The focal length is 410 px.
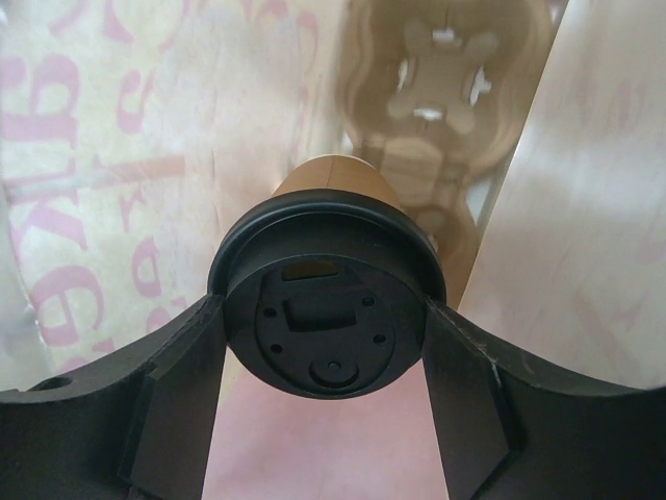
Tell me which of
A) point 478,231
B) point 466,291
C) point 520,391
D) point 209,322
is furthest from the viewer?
point 466,291

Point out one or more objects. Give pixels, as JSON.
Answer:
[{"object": "paper bag", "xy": [125, 135]}, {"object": "cardboard carrier", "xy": [442, 63]}, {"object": "cup", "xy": [333, 177]}]

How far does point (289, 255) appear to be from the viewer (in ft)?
0.414

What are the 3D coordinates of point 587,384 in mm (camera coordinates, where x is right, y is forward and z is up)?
(43, 68, -22)

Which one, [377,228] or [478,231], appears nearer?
[377,228]

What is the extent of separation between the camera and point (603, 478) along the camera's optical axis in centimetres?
5.2

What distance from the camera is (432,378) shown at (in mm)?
121

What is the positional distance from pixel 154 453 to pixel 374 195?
0.361 ft

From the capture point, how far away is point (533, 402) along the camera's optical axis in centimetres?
6.2

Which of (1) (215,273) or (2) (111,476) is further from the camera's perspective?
(1) (215,273)

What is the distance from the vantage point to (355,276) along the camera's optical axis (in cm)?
13.3

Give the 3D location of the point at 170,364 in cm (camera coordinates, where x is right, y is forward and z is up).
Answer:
(-3.5, 8.6, -2.4)

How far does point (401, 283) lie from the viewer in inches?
5.16

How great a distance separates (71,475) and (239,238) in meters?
0.091

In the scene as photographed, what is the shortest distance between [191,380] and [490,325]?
25.5 centimetres

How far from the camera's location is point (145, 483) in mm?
76

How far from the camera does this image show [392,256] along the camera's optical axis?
13.4 centimetres

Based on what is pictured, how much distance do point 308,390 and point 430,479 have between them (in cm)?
29.8
